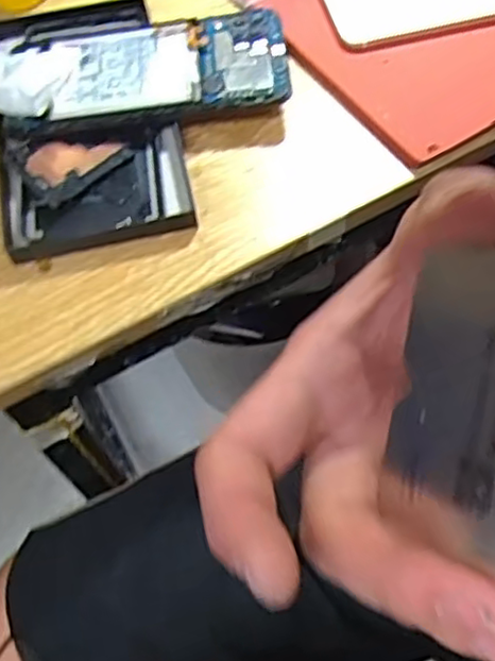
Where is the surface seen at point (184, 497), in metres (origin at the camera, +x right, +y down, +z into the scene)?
(-0.036, 0.095, 0.411)

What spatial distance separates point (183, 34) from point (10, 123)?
0.11 m

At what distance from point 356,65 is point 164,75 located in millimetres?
113

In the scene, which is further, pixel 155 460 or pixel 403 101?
pixel 155 460

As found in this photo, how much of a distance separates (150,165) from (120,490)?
219 mm

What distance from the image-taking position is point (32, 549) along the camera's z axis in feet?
1.48

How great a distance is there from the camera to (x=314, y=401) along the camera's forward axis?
0.652 ft

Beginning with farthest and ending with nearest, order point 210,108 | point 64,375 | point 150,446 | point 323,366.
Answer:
1. point 150,446
2. point 210,108
3. point 64,375
4. point 323,366

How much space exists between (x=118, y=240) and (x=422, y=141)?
172 millimetres

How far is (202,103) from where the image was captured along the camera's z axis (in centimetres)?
38.7

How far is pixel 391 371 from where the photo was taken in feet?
0.69

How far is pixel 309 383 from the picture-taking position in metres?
0.20

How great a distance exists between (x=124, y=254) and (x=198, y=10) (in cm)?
21.1

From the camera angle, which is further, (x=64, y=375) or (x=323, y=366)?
(x=64, y=375)

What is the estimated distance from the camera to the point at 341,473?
195 millimetres

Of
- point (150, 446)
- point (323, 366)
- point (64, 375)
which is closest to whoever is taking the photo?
point (323, 366)

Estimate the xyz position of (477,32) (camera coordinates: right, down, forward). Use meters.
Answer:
(0.137, -0.178, 0.421)

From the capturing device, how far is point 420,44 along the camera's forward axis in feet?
1.37

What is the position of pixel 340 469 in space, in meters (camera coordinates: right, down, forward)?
(0.025, 0.038, 0.196)

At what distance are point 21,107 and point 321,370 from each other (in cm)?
27.0

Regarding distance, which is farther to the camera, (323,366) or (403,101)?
(403,101)

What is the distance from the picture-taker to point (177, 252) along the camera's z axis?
1.214 feet

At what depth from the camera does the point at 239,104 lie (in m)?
0.39
